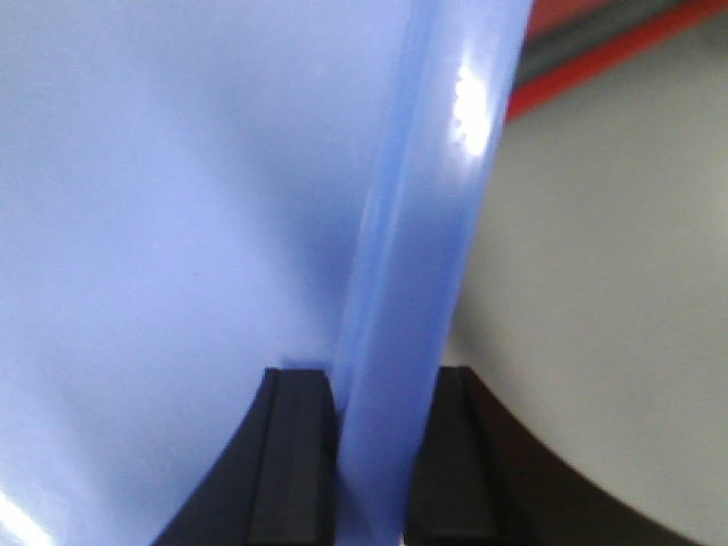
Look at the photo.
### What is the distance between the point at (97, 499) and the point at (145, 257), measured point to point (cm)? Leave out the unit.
6.5

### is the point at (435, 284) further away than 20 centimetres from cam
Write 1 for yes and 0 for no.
0

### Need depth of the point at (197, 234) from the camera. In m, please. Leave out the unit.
0.138

